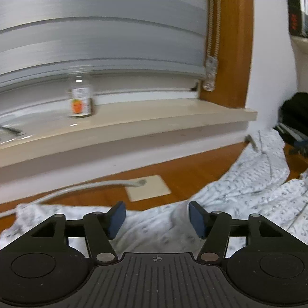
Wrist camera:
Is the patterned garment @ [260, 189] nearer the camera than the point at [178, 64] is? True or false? true
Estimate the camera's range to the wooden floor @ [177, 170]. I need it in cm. 35.3 cm
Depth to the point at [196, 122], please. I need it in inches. 12.8 in
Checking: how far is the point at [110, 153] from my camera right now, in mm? 308 mm
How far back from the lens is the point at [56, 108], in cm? 29.5 cm
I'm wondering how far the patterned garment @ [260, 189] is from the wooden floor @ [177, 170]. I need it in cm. 16.9 cm
